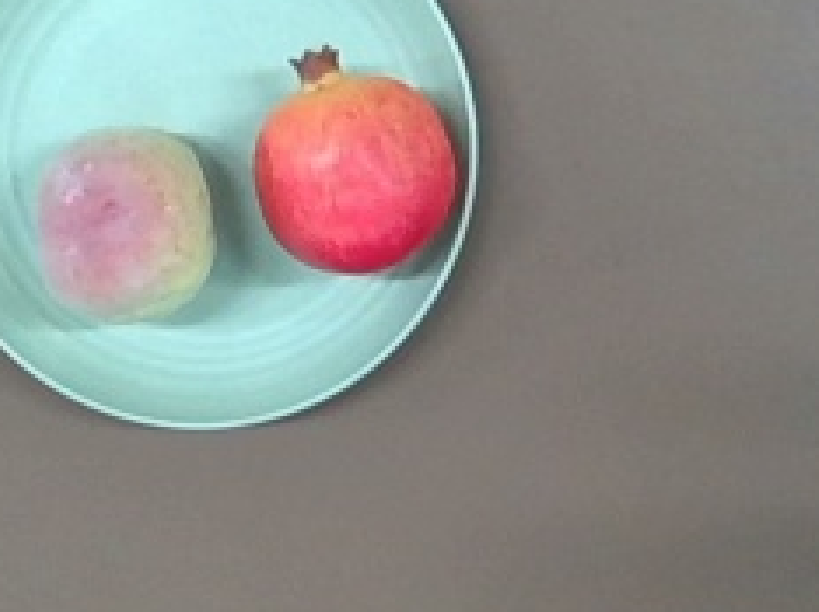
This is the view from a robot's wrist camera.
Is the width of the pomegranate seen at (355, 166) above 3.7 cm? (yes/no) Yes
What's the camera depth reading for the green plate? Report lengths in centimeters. 55.6 cm
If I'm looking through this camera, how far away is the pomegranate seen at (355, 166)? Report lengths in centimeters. 49.4 cm
